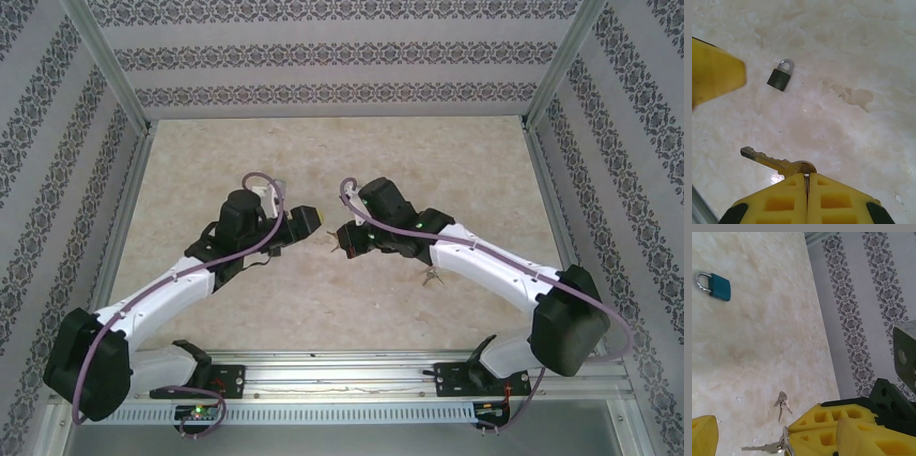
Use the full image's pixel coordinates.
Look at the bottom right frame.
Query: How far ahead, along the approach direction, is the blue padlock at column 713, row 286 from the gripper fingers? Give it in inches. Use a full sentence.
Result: Along where the gripper points, the separation between its tips and the blue padlock at column 713, row 286 is 10.1 in.
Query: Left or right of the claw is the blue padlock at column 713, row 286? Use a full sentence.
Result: To bring the tool in line with the blue padlock at column 713, row 286, nudge it left.
